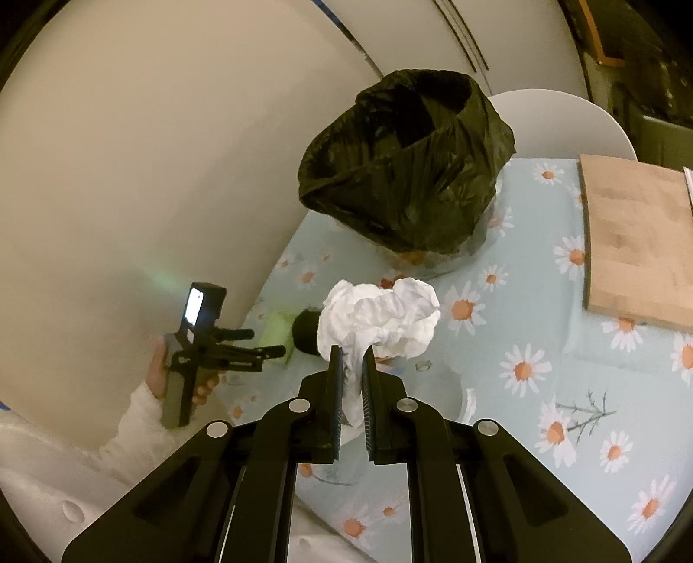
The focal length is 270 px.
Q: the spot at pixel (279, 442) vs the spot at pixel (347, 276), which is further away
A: the spot at pixel (347, 276)
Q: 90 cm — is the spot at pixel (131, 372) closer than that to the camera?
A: yes
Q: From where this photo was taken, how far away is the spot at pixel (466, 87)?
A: 21.0 cm
